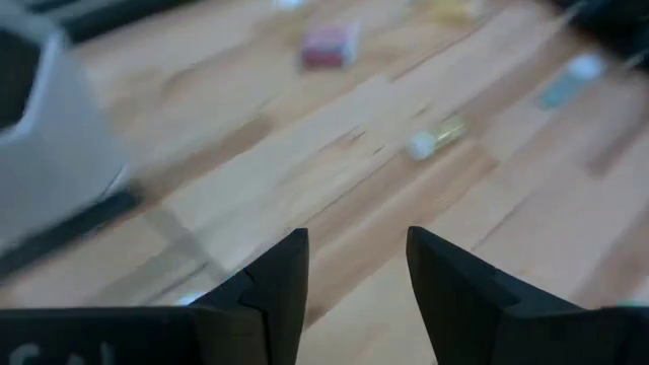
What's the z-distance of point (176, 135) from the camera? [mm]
342

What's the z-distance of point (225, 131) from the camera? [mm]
351

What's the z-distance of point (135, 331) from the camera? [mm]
36

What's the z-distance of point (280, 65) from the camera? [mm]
396

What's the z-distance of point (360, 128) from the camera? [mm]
370

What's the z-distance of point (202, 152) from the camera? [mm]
337

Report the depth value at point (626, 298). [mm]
320

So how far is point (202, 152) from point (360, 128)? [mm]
172

